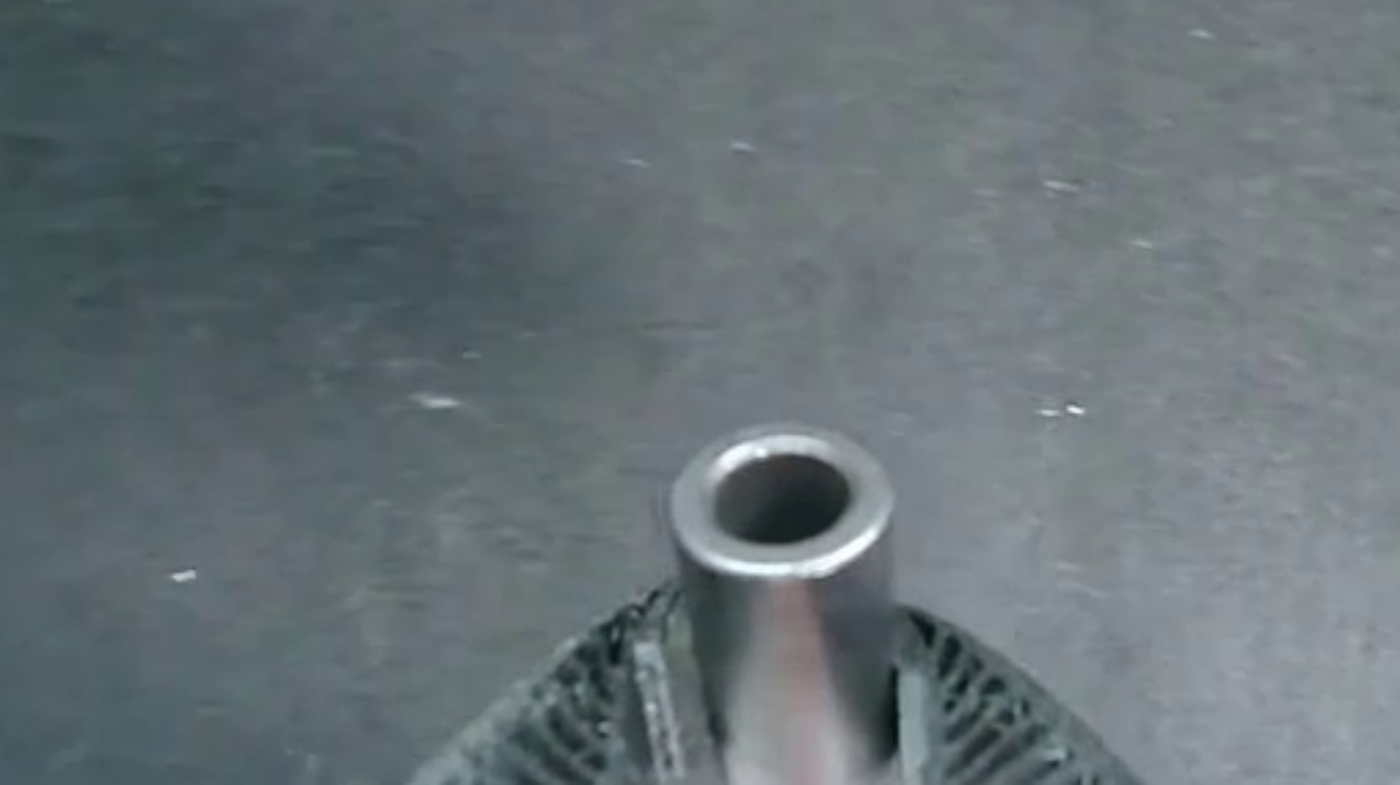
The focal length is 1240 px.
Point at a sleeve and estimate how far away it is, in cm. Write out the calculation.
Position in the image: (784, 585)
Edge pixels: (692, 629), (893, 618)
Span in the image = √((893 - 692)² + (629 - 618)²) = 201 px
Actual span ≈ 1.8 cm
Distance = focal length × actual span / span in the image = 1240 × 1.8 / 201 = 11.1 cm
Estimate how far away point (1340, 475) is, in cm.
20.0
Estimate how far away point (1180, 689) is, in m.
0.203
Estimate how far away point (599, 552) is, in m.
0.188
